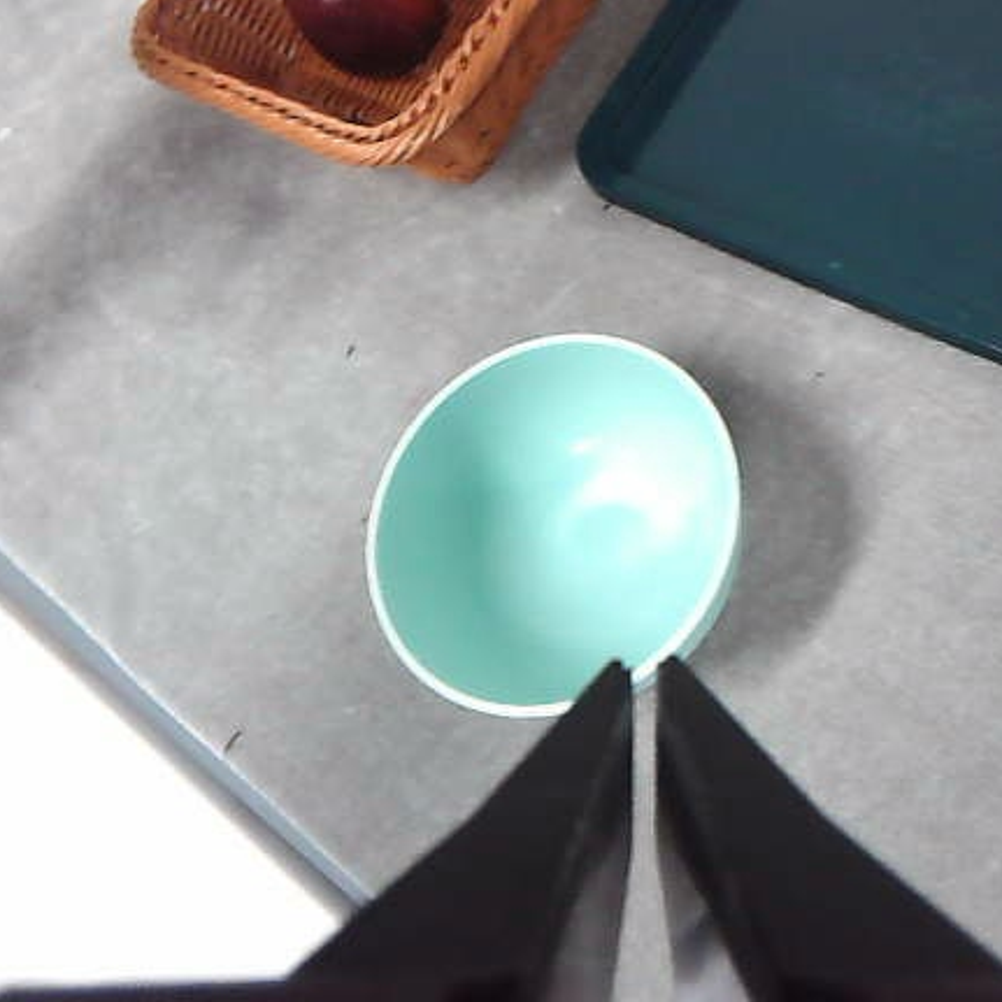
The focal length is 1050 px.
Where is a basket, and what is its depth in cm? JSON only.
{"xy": [215, 36], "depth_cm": 48.3}
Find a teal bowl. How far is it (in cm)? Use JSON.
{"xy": [556, 514], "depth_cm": 37.1}
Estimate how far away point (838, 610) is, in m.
0.329
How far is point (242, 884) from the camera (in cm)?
36.4
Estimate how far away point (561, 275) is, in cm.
41.5
